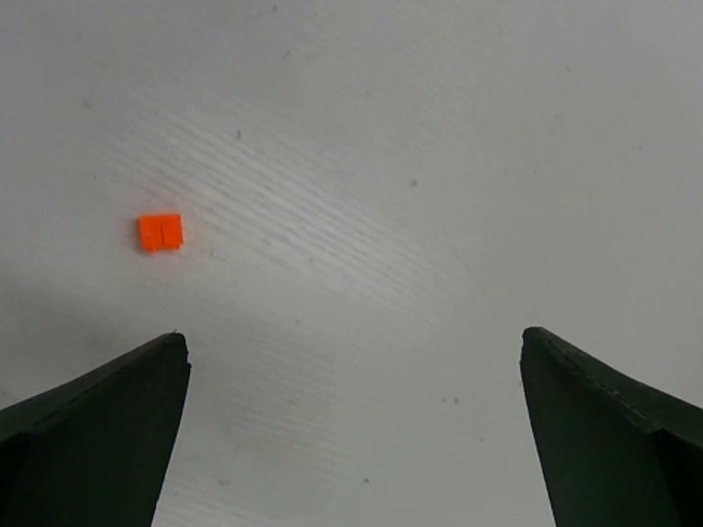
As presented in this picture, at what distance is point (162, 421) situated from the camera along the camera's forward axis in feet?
0.434

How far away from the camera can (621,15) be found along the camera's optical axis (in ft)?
1.087

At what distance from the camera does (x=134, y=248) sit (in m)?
0.240

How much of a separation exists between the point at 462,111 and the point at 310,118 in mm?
81

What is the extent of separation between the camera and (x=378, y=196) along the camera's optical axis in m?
0.279

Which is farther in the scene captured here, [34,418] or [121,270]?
[121,270]

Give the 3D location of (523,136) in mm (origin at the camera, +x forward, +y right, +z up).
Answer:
(309, 92, 68)

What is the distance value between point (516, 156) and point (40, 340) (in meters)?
0.239

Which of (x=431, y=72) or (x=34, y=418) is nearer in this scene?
(x=34, y=418)

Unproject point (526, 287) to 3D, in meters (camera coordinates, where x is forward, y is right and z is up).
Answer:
(0.313, 0.095, -0.013)

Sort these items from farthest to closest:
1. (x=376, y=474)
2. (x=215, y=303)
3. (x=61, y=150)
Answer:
(x=376, y=474) → (x=215, y=303) → (x=61, y=150)

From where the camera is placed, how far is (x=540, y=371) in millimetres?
130

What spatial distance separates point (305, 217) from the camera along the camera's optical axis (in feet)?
0.874

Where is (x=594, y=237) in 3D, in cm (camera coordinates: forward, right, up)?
(32.9, 14.0, 1.5)

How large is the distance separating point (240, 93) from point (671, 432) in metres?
0.220

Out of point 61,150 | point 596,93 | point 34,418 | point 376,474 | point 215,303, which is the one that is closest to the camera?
point 34,418

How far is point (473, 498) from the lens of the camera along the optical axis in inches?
12.01

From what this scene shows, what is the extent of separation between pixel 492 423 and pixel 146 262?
19.3cm

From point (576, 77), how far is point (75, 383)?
304 millimetres

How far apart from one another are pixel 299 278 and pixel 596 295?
0.178 metres

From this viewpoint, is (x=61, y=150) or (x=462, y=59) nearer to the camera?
(x=61, y=150)

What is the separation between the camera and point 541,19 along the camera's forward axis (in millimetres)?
311

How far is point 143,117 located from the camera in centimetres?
24.0
